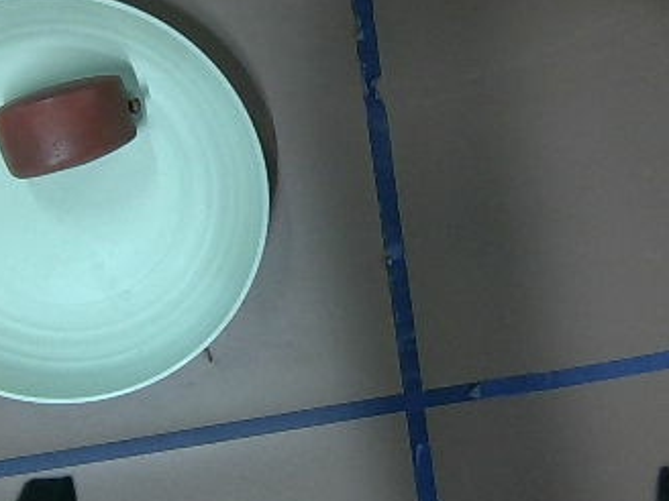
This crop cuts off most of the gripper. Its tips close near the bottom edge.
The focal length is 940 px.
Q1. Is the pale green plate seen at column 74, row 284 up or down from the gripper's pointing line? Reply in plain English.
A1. In the gripper's frame, the vertical direction toward the pale green plate seen at column 74, row 284 is down.

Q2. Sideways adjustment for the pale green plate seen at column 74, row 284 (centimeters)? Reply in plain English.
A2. The side-to-side move that centers the gripper on the pale green plate seen at column 74, row 284 is 12.0 cm to the left.

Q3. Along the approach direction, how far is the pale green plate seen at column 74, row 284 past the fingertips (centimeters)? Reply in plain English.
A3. Moving straight along its axis, the tool tip reaches the level of the pale green plate seen at column 74, row 284 after 31.3 cm.

